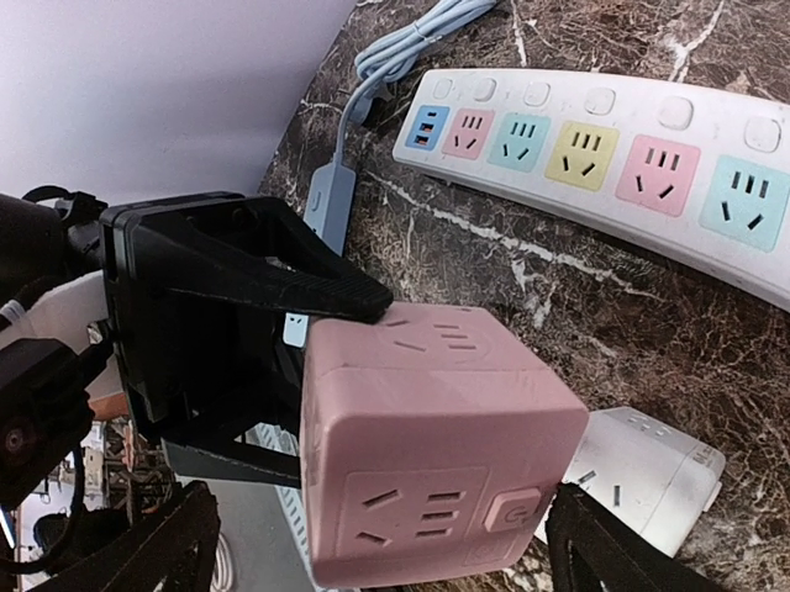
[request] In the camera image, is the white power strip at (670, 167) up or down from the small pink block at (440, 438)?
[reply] Up.
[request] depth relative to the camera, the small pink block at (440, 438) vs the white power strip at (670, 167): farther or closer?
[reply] Closer.
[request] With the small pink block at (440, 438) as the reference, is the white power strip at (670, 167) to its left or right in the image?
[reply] Right.
